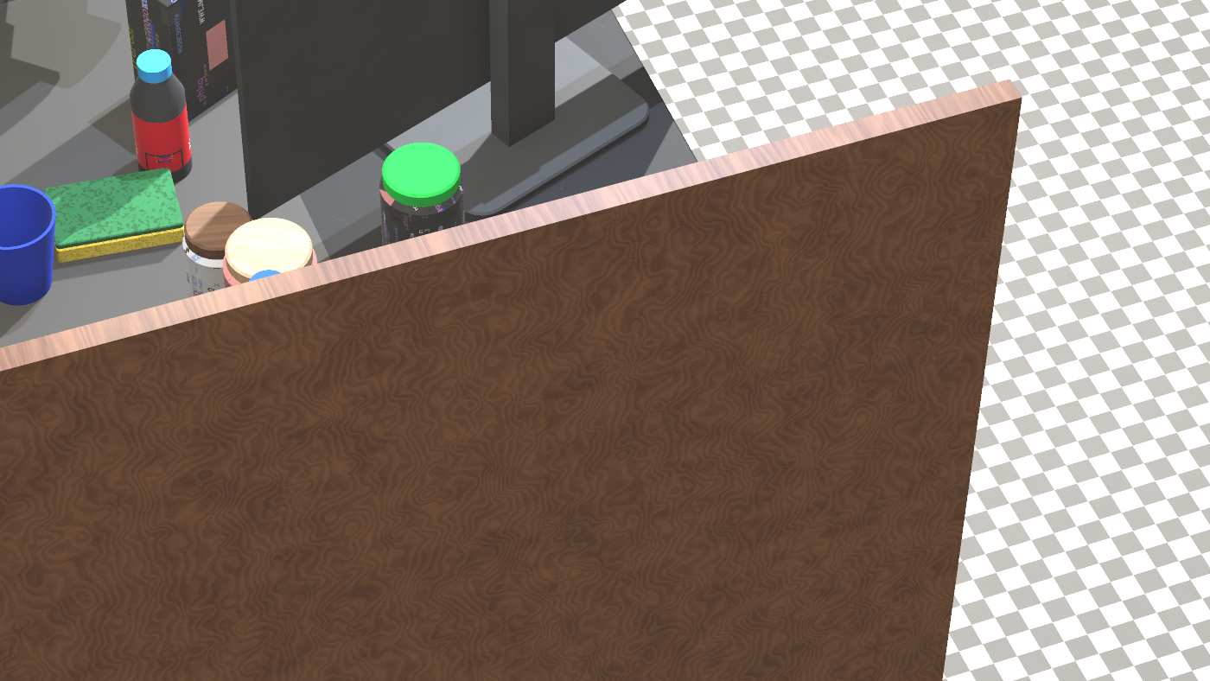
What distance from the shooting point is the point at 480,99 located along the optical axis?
10.827 feet

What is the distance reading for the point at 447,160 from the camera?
3.05 m

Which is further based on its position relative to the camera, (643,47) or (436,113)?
(643,47)

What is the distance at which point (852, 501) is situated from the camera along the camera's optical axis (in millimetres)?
2793

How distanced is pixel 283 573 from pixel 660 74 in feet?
7.21

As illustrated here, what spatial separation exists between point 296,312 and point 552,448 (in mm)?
285

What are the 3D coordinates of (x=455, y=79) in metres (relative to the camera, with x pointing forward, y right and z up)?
(3.186, -0.134, 0.233)

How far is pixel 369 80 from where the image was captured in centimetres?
310.1

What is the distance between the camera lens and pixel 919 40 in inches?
187.32

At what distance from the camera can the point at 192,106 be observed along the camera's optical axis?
10.760 feet

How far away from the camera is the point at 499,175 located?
10.613 feet

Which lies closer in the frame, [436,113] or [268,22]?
[268,22]

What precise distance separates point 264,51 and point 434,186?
18.4 cm

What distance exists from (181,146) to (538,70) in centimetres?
32.7

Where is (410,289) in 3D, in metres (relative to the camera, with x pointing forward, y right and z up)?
(2.426, -0.132, 0.035)

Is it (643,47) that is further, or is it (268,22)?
(643,47)

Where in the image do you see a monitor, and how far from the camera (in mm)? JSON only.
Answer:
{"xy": [423, 90], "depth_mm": 3164}

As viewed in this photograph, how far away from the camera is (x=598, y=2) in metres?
3.27
